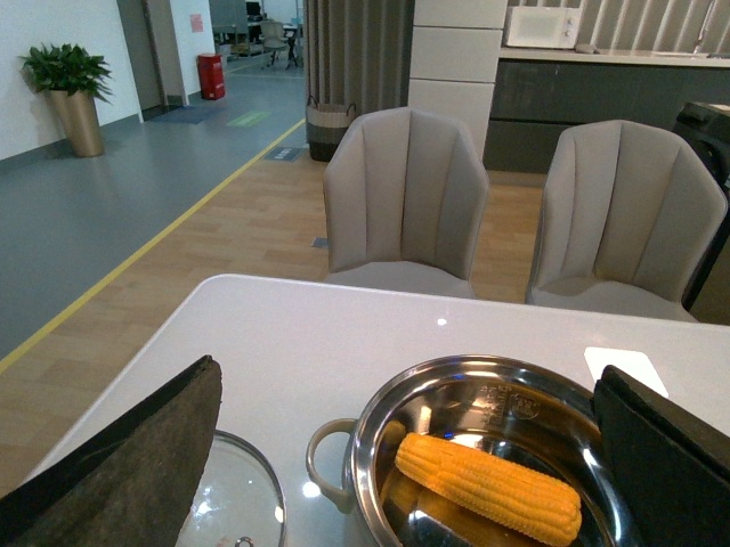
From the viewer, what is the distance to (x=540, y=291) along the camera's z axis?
1.37 metres

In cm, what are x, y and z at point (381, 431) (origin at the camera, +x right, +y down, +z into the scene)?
(1.4, 12.6, 38.0)

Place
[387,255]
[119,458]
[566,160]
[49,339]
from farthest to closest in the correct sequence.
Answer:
[49,339]
[387,255]
[566,160]
[119,458]

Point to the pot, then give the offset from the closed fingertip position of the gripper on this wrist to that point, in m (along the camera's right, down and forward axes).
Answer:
(376, 456), offset (0.001, 0.119, 0.262)

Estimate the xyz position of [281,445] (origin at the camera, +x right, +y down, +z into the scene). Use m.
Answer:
(-0.096, 0.189, 0.522)

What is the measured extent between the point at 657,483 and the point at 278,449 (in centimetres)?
48.7

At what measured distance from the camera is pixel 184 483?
0.08 m

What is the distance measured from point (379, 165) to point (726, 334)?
36.93 inches

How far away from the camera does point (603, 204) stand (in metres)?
1.31

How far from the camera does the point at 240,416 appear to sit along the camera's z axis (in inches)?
22.03

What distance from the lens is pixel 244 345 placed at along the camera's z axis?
2.233 feet

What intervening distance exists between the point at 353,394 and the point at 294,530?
0.19 m

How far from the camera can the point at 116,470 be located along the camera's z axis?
0.07m

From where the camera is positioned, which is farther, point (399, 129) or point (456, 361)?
point (399, 129)

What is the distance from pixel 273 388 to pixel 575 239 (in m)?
1.08

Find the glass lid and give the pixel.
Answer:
(233,500)

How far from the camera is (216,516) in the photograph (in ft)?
1.46

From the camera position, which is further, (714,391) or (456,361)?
(714,391)

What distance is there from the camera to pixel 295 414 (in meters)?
0.56
